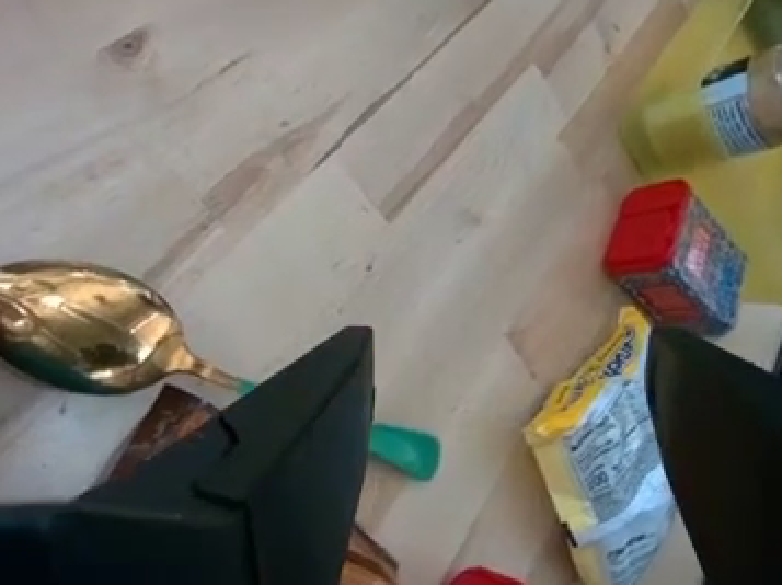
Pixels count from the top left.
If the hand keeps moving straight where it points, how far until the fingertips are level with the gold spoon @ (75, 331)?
10.7 cm
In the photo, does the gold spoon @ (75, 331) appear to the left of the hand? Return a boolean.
true
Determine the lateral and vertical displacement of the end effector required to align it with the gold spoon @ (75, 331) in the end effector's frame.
left: 13.3 cm, then down: 5.4 cm
